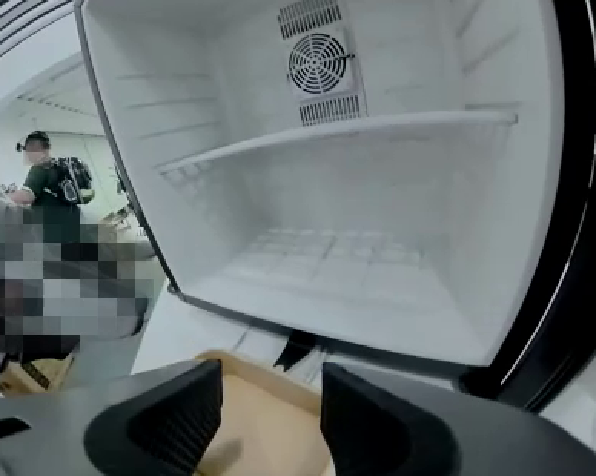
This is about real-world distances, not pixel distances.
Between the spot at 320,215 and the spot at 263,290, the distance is 17 centimeters.
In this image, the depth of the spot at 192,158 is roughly 23 centimeters.
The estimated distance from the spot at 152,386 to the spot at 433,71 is 37 centimeters.
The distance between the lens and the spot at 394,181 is 31 centimeters.
